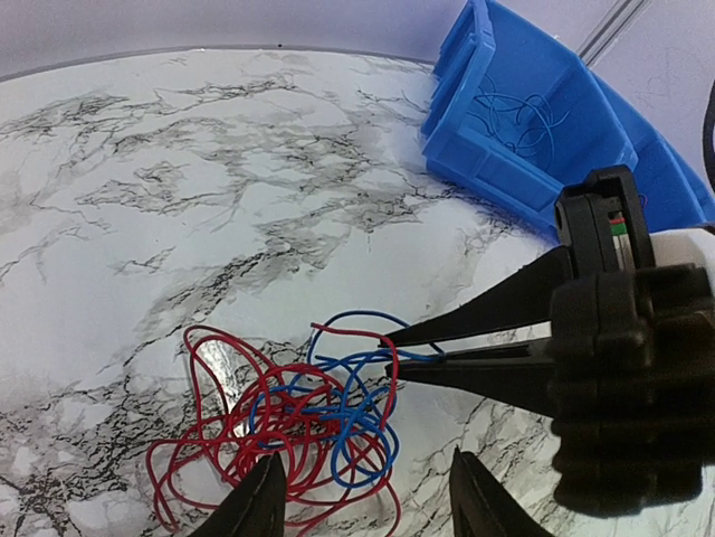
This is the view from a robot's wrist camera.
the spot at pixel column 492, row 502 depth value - 6.5 centimeters
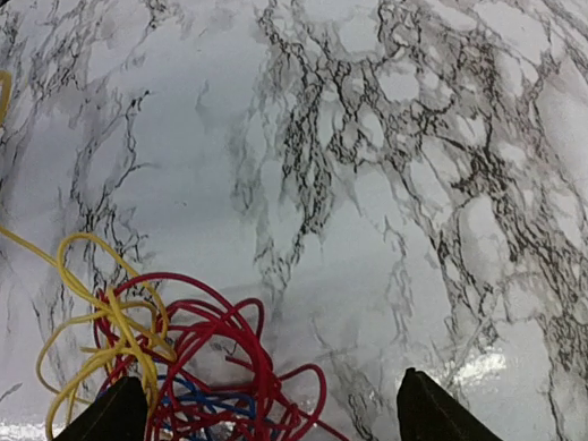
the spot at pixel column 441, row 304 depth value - 15.1 centimeters
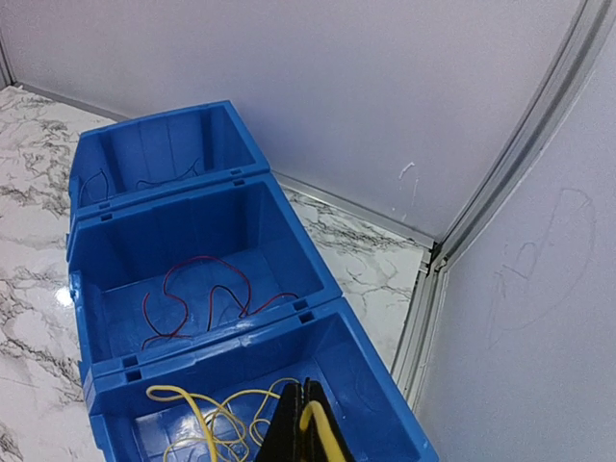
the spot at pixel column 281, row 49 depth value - 36.9 centimeters
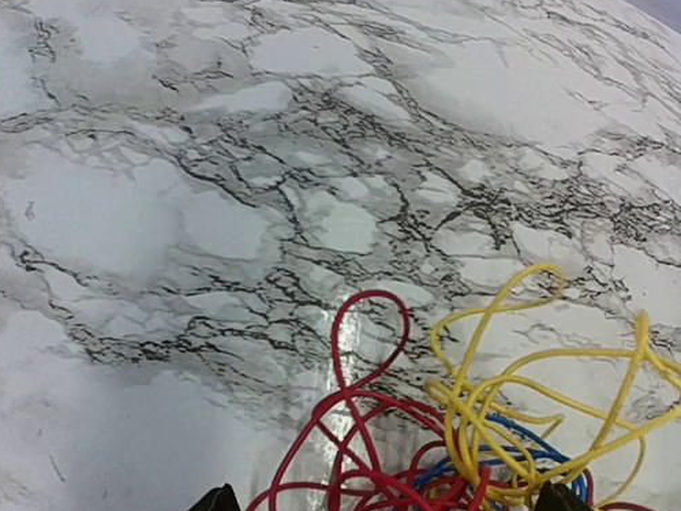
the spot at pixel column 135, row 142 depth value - 16.9 centimeters
